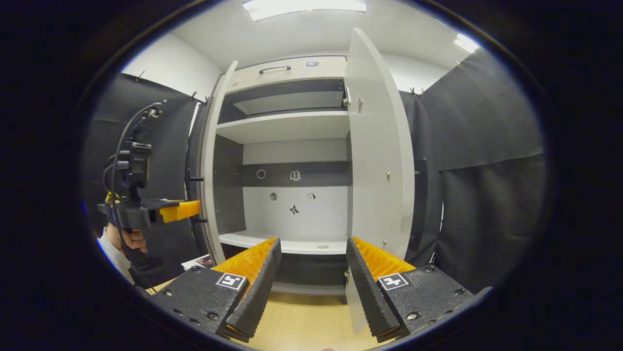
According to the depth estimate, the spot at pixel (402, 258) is 13 centimeters from the camera.
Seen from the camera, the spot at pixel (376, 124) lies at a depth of 19 centimeters.
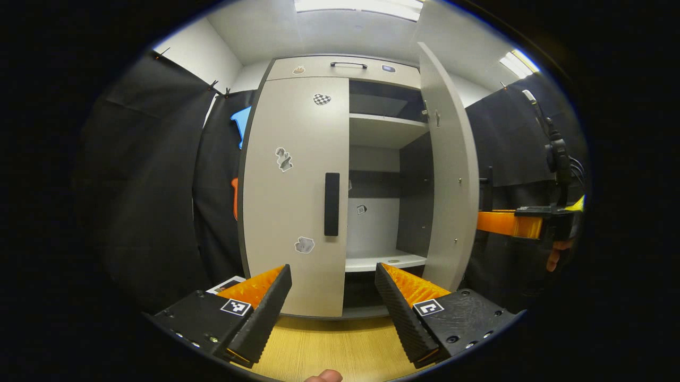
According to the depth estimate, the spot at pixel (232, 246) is 68 centimeters from the camera.
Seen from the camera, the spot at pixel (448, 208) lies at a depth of 33 centimeters.
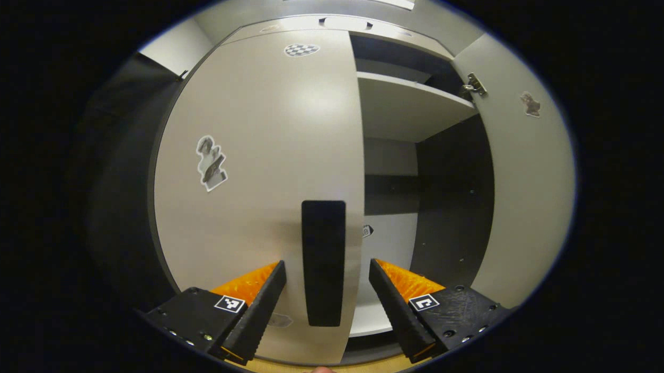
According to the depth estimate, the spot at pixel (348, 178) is 14 centimeters from the camera.
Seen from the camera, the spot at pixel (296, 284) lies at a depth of 13 centimeters.
